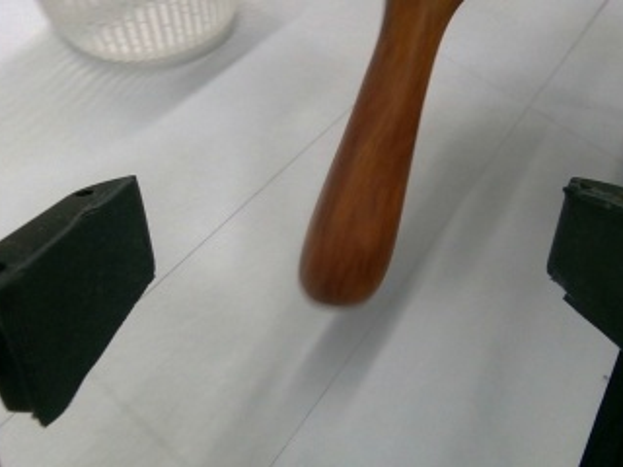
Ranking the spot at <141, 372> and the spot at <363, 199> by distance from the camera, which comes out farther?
the spot at <141, 372>
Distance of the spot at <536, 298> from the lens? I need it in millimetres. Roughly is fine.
about 224 millimeters
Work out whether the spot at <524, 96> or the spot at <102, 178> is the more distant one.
the spot at <524, 96>
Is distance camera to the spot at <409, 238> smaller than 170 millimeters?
no
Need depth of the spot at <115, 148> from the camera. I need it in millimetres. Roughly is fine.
about 239 millimeters
